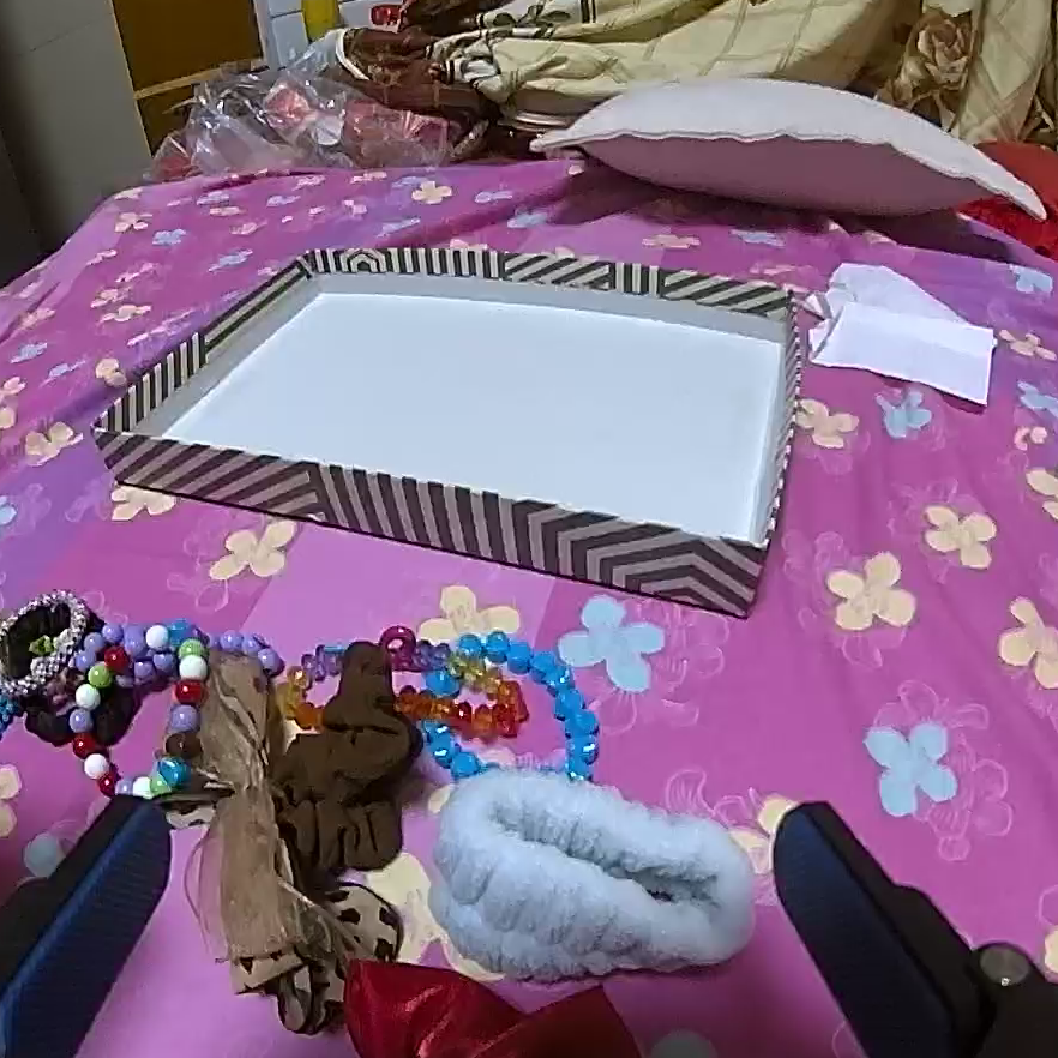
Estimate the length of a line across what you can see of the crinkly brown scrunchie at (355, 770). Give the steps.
Physical span: about 4.4 cm
Opposite edges: (280, 756), (413, 785)
Span in the image = sqrt((413 - 280)^2 + (785 - 756)^2) = 136 px
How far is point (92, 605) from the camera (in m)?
0.308
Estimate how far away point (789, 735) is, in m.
0.225
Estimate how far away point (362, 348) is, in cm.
43.2
